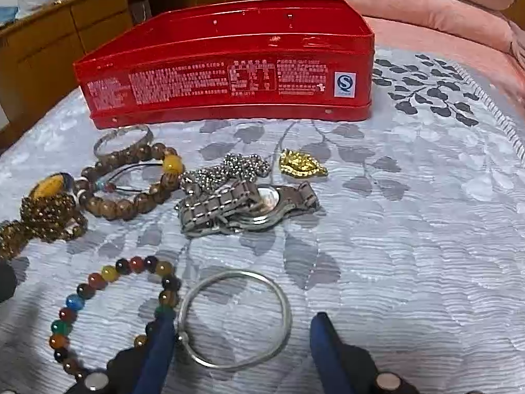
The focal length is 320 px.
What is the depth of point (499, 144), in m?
0.19
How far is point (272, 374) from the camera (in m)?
0.11
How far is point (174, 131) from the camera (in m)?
0.23
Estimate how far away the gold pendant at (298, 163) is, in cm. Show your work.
True size ≈ 3.0 cm
Edges: (279, 159), (327, 171)
Size in pixels = √((327 - 279)² + (171 - 159)²) = 49 px
Depth = focal length · true size / size in pixels = 320 · 3.0 / 49 = 19.6 cm
